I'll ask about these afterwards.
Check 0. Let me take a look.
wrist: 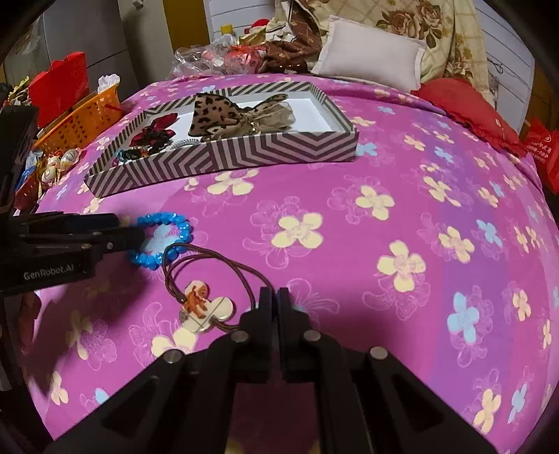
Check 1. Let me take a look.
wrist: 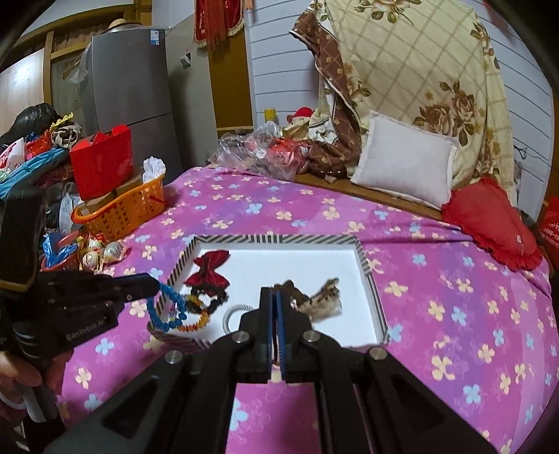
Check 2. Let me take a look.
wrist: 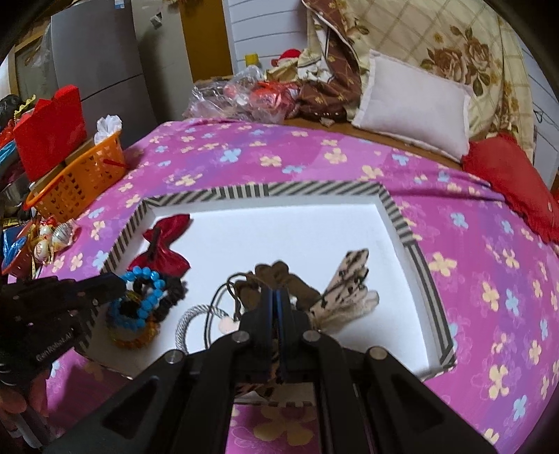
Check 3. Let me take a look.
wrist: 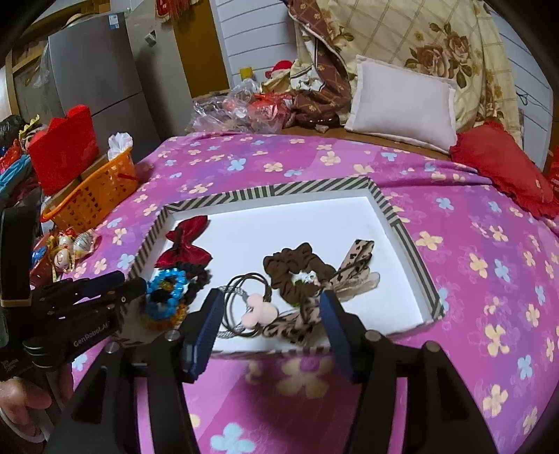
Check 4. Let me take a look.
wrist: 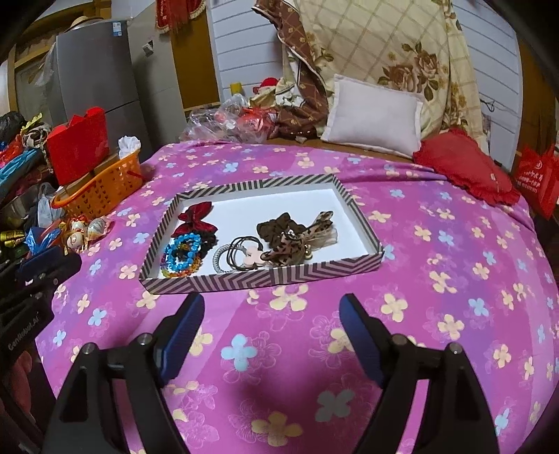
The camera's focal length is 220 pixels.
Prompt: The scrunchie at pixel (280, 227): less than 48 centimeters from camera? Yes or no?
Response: Yes.

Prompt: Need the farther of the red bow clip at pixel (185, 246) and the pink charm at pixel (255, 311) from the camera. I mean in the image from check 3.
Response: red bow clip

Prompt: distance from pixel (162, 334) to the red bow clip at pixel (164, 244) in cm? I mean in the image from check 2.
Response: 11.0

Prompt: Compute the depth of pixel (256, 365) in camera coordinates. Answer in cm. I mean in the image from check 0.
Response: 6.5

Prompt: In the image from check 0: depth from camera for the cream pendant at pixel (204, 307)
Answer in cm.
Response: 12.4

